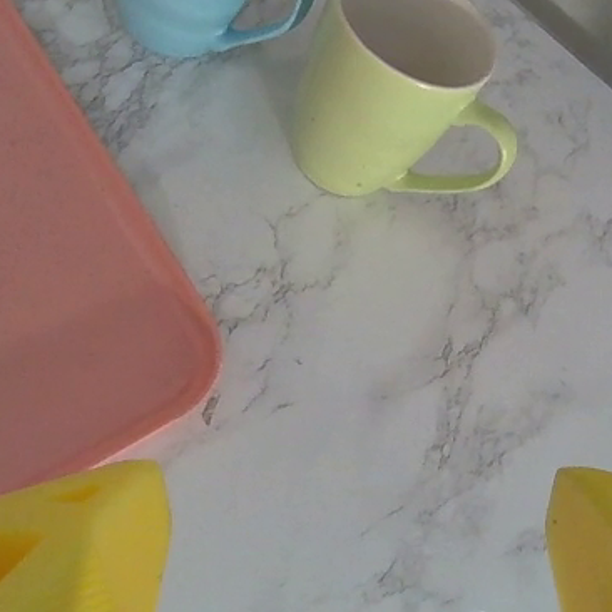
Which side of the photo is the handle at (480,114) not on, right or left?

Left

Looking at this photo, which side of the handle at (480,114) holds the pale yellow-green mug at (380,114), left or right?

Left

